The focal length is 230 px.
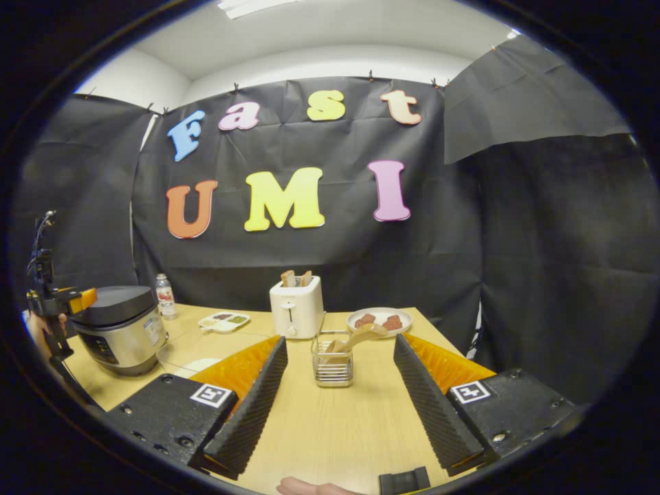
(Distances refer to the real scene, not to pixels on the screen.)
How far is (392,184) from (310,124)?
503mm

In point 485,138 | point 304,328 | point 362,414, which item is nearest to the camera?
point 362,414

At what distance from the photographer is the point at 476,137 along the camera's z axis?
0.621 meters

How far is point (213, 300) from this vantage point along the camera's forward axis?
0.871 meters

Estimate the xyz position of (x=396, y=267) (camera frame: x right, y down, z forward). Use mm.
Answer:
(274, 91, 874)

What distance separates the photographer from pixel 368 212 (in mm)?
852

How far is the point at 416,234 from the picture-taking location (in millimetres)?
858

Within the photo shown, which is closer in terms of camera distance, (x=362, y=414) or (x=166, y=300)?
(x=362, y=414)

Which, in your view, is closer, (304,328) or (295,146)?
(304,328)

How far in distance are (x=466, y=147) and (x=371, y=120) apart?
44.7 centimetres

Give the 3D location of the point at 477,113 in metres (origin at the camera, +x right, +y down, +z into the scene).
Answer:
(0.607, -0.639, 0.582)

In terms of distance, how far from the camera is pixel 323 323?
654mm

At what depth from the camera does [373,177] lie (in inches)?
33.30

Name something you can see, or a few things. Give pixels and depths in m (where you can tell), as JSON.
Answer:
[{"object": "bottle", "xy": [164, 296], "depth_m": 0.594}, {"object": "toaster", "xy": [297, 310], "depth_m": 0.527}, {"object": "plate", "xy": [381, 317], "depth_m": 0.636}, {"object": "chopstick holder", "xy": [333, 361], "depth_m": 0.331}, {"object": "wooden spoon", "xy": [357, 339], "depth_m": 0.302}, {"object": "table", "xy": [335, 425]}]

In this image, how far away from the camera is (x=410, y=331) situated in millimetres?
532

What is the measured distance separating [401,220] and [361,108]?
0.657 meters

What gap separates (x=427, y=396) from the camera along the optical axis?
71mm

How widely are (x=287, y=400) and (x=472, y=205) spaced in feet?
3.280
